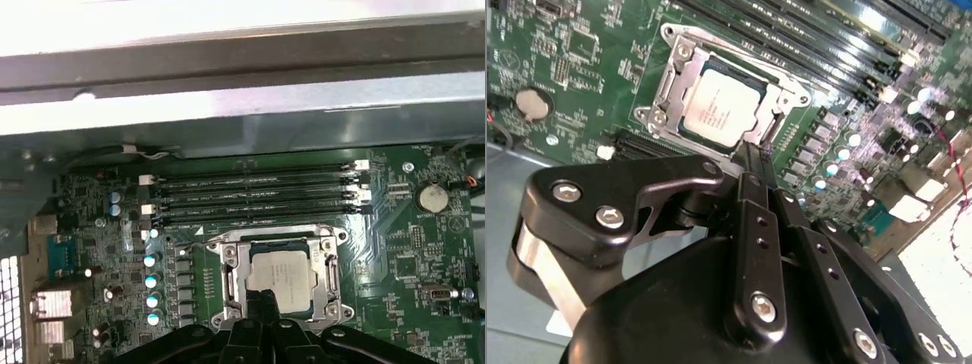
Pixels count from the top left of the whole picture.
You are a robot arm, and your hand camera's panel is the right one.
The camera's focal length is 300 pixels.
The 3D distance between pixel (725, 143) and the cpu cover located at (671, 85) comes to 0.051 meters.
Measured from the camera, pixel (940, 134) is 0.188 meters away.
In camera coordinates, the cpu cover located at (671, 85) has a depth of 0.187 meters.
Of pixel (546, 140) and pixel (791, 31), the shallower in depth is pixel (791, 31).
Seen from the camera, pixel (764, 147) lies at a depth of 0.211 meters.
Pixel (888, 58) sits 0.179 meters from the camera.
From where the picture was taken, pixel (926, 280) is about 0.195 meters away.
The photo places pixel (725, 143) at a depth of 0.206 meters.
